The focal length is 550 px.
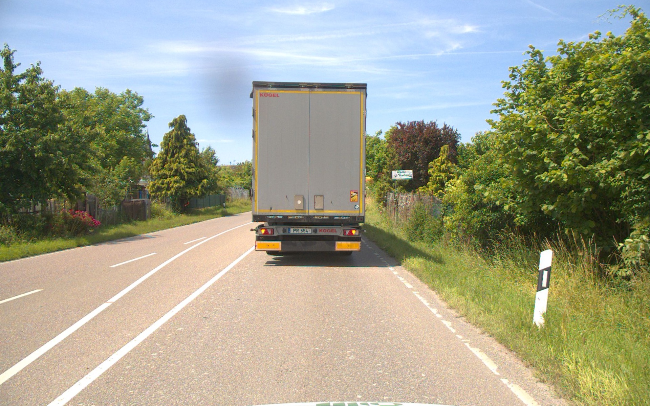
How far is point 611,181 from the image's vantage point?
8.60m

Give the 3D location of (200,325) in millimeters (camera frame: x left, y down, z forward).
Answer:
(1566, 1446, 6583)

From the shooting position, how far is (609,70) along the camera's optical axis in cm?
788

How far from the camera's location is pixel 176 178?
137 feet

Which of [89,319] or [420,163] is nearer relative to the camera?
[89,319]

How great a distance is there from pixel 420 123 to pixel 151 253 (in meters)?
30.4

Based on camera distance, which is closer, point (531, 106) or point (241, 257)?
point (531, 106)

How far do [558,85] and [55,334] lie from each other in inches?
333

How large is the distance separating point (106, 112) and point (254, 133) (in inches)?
1890

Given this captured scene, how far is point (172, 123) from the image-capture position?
142 ft

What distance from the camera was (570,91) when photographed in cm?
937

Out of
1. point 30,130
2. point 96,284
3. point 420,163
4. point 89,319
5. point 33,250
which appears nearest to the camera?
point 89,319

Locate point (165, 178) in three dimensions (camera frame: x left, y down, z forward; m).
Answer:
(12.88, -1.58, 42.71)

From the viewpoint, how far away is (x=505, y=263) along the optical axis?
11.2 m

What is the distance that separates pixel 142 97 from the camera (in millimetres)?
59049

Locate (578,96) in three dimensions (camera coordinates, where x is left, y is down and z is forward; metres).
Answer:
(-3.80, -1.51, 8.40)

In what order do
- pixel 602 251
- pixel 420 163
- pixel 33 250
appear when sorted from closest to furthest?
pixel 602 251
pixel 33 250
pixel 420 163

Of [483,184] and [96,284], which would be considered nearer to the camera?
[96,284]

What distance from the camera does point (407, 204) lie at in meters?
23.2

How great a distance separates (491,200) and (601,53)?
3.07m

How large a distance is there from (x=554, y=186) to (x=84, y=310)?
8090 millimetres

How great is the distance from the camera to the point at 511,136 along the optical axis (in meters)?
9.75

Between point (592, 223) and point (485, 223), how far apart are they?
2.78 metres
